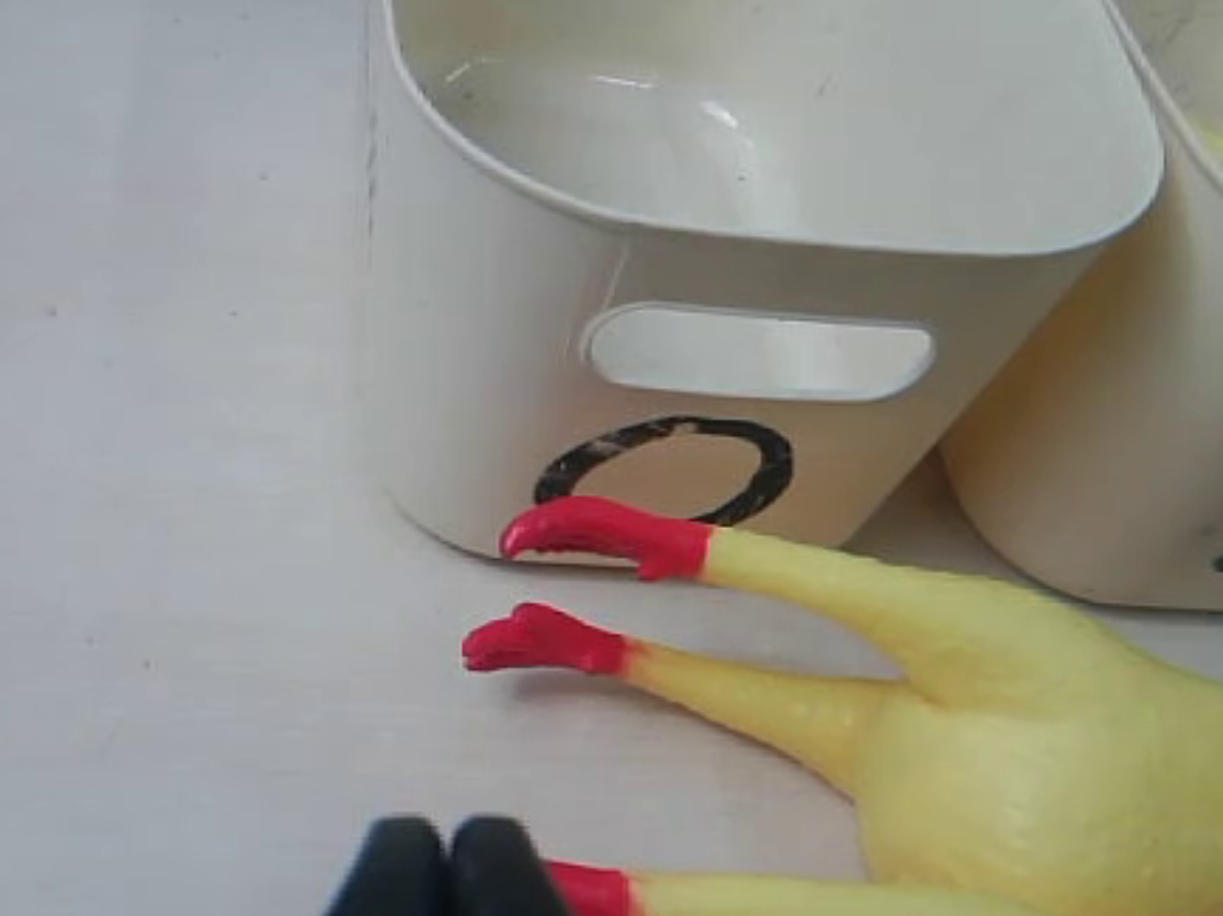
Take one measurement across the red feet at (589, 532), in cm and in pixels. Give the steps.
Physical size: about 4.4 cm
Endpoints: (516, 521), (706, 552)
Size in the image = sqrt((706 - 516)^2 + (552 - 521)^2) = 193 px
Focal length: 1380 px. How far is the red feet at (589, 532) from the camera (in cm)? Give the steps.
Distance from the camera = focal length * physical size / size in the image = 1380 * 4.4 / 193 = 31.5 cm
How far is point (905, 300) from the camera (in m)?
0.296
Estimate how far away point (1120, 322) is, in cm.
34.7
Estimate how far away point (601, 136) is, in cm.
50.7
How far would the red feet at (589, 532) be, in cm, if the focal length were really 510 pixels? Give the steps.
Distance from the camera = focal length * physical size / size in the image = 510 * 4.4 / 193 = 11.6 cm
